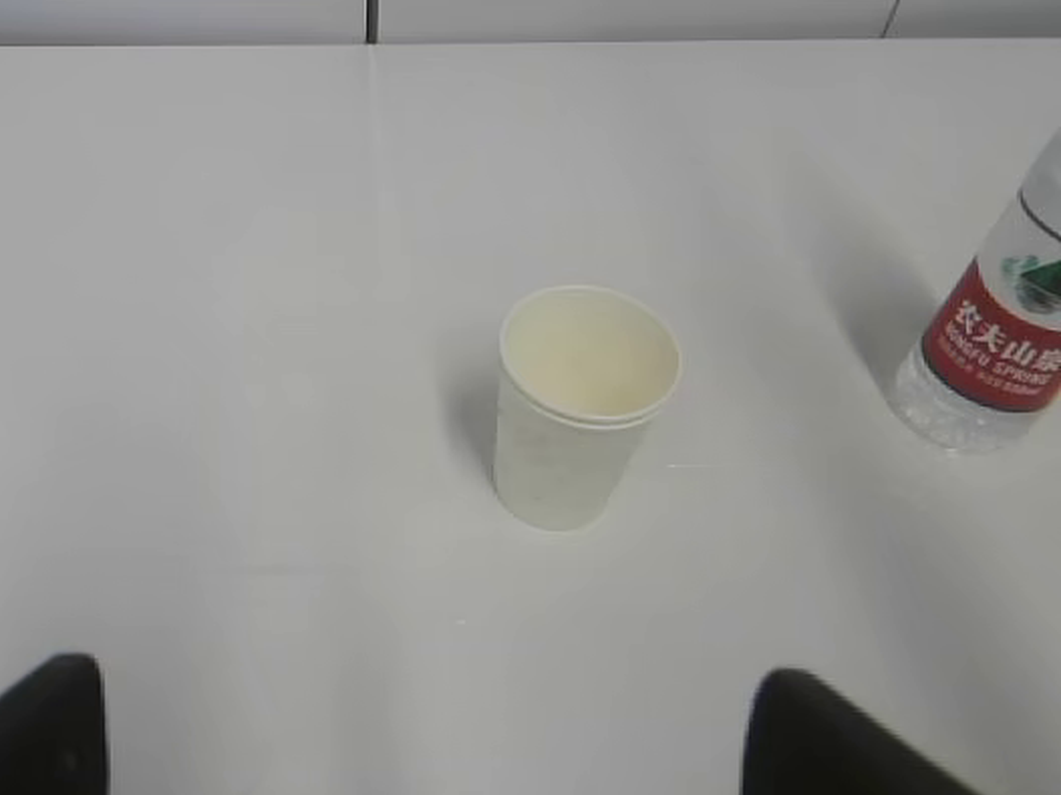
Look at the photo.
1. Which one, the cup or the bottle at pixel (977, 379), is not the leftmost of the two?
The bottle
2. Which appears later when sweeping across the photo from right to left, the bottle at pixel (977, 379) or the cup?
The cup
